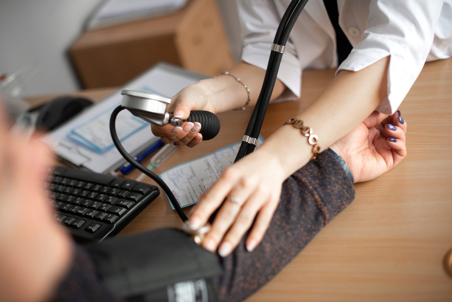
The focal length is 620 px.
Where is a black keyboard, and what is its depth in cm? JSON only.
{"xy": [96, 202], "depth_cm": 99.6}
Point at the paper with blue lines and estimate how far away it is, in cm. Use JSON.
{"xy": [200, 174], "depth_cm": 101.6}
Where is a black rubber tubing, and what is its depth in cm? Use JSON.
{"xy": [141, 166], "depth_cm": 96.0}
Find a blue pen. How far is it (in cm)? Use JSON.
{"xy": [141, 157], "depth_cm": 111.5}
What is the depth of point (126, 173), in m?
1.092
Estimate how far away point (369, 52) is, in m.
0.919
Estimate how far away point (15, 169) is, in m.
0.672
